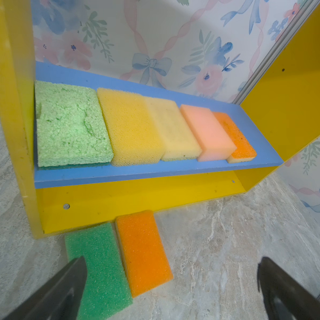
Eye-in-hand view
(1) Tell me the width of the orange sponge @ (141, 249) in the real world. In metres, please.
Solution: 0.071 m.
